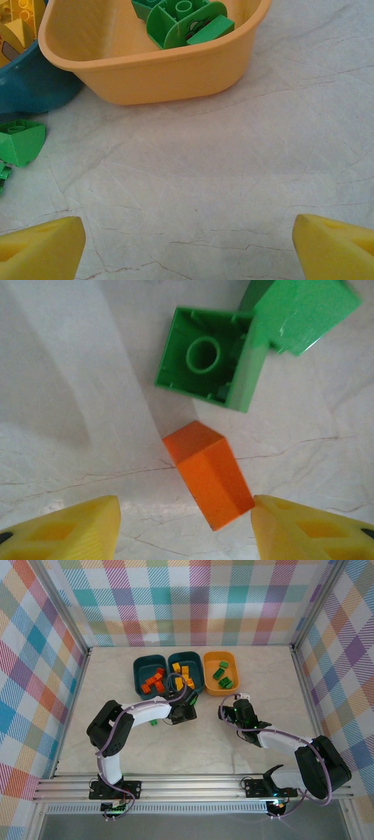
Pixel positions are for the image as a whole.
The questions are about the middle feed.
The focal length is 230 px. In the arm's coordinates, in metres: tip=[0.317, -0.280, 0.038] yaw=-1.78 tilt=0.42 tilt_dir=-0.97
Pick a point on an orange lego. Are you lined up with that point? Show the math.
Orange lego: pixel (207, 475)
Where the gripper would land: (174, 488)
Error right in the picture ≈ 0.004 m
Error up in the picture ≈ 0.018 m
Picture right, in the arm's axes = (cos(yaw), sin(yaw)) = (cos(-1.78), sin(-1.78)) = (-0.208, -0.978)
Picture up, in the arm's axes = (-sin(yaw), cos(yaw)) = (0.978, -0.208)
Move = error right × picture right + error up × picture up = 0.004 × (-0.208, -0.978) + 0.018 × (0.978, -0.208) = (0.017, -0.008) m
Goal = tip + move = (0.317, -0.280) + (0.017, -0.008) = (0.334, -0.288) m
Distance to move = √(0.017² + (-0.008)²) = 0.019 m
Lined up (within 0.02 m)? 0.019 < 0.02, so yes
